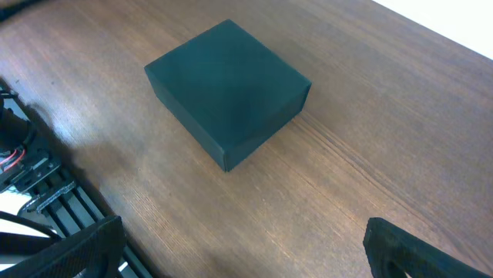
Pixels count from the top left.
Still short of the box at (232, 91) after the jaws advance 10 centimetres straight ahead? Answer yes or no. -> Yes.
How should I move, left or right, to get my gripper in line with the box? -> Left.
